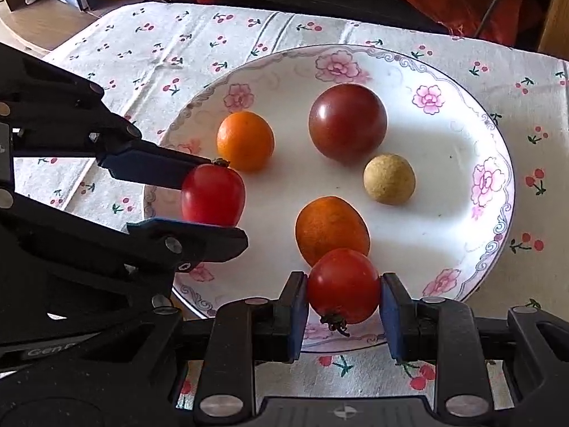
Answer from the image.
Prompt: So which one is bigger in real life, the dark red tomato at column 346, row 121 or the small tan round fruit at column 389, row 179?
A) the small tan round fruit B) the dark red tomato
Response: B

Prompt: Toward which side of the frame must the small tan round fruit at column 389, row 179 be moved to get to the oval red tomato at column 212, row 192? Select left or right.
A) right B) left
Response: B

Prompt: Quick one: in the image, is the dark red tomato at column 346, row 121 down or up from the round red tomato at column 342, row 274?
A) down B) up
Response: B

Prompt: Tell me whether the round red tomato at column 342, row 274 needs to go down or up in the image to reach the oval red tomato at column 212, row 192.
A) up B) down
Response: A

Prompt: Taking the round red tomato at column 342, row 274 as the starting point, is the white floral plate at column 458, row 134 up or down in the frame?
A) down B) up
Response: B

